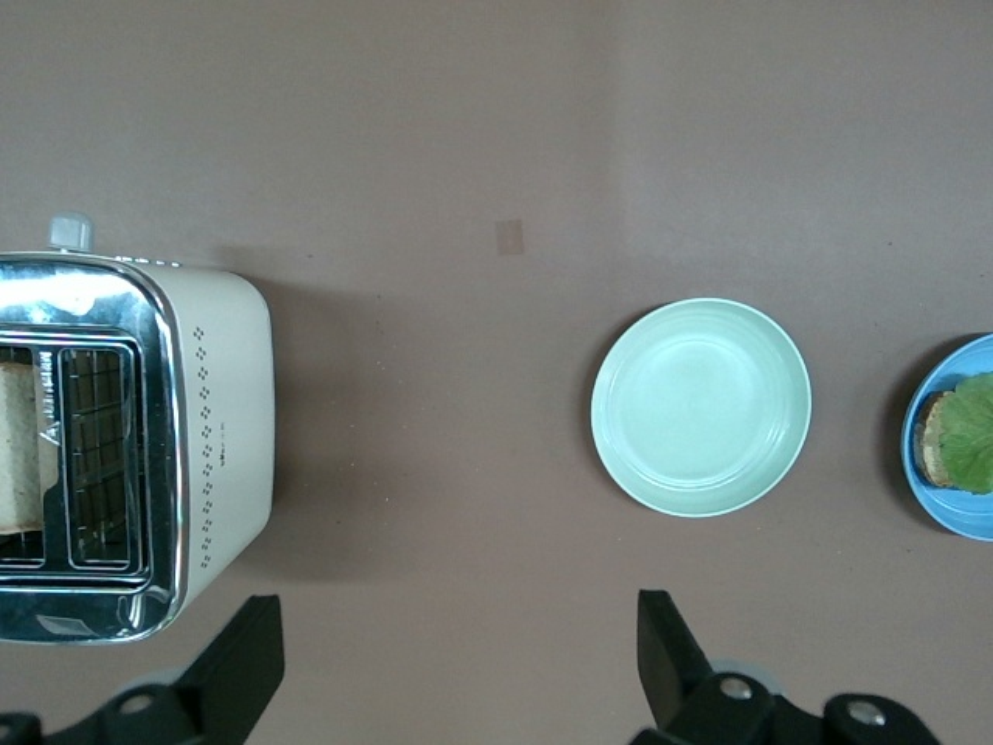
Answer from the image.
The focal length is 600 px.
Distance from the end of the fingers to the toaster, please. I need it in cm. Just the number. 29.2
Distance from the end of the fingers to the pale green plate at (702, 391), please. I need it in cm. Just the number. 43.5
